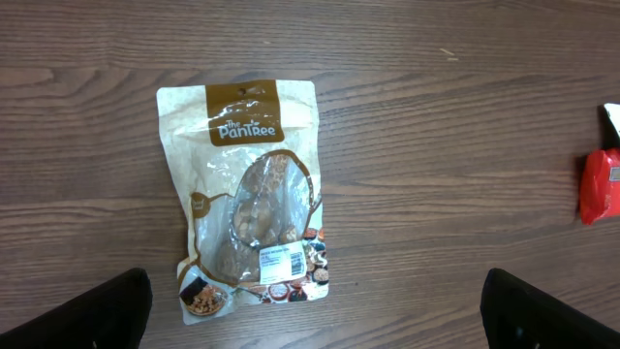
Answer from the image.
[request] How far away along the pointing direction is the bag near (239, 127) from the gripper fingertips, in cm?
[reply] 21.4cm in the pointing direction.
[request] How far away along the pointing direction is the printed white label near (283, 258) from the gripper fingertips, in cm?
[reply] 17.4cm in the pointing direction.
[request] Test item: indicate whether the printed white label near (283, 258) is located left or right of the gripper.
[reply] Should be left.
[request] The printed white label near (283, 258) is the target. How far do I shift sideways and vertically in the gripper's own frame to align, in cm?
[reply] It's 2.8cm to the left and 13.9cm down in the gripper's frame.
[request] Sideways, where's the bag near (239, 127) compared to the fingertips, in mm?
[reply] Close to 67mm to the left.
